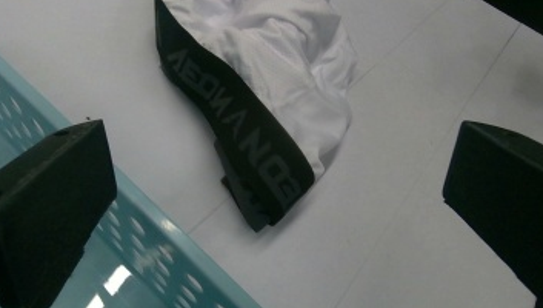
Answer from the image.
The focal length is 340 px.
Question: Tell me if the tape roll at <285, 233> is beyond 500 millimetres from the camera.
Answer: I don't see a tape roll.

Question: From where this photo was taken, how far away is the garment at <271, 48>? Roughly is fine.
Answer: 223 millimetres

